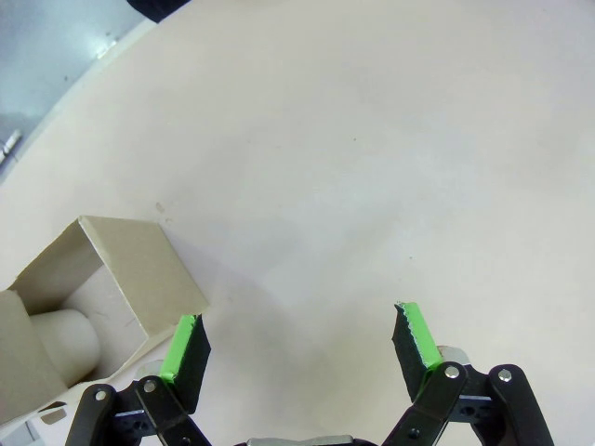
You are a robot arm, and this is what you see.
More than 0.14 m between the camera and point [204, 245]? (yes/no)
yes
Point [50, 210] vs point [507, 13]: is the first one nearer the camera? (yes/no)
no
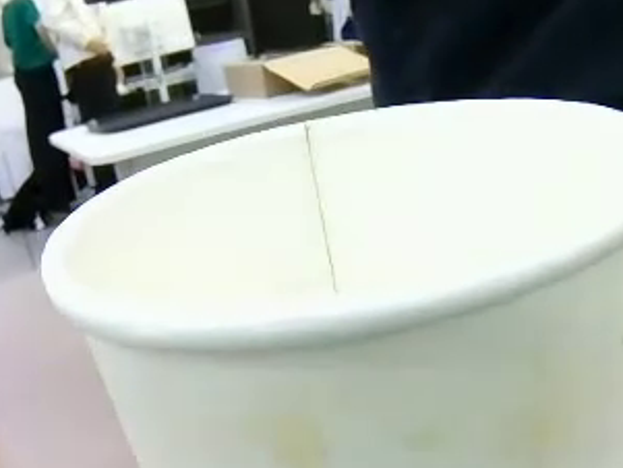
More than 0.6 m between the camera and point [27, 280]? (yes/no)
yes
Point [168, 135] vs point [63, 56]: is the first one nearer the camera? (yes/no)
yes
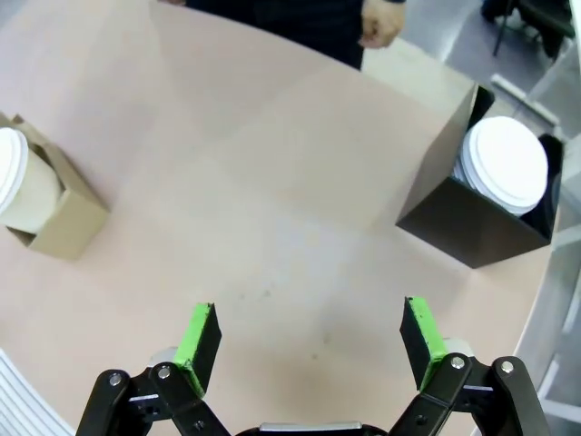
More than 1 m between the camera and point [175, 15]? (yes/no)
no
Point [530, 298] vs point [533, 115]: is the first one nearer the camera? (yes/no)
yes
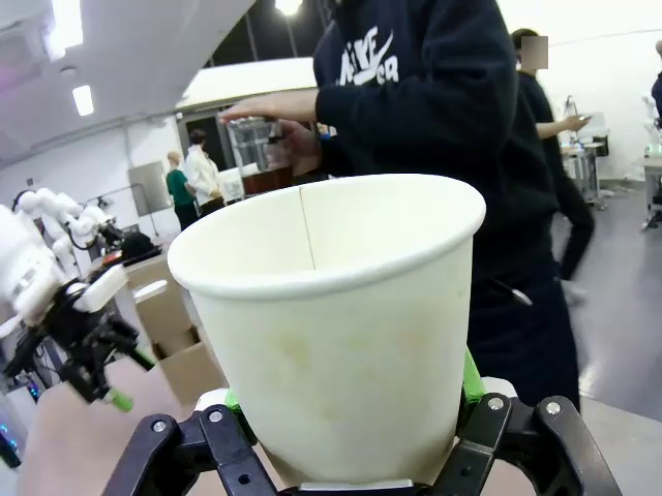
More than 3 m between the camera and point [283, 36]? (yes/no)
yes
Point [559, 110] vs point [87, 247]: is the first one nearer the camera? (yes/no)
no
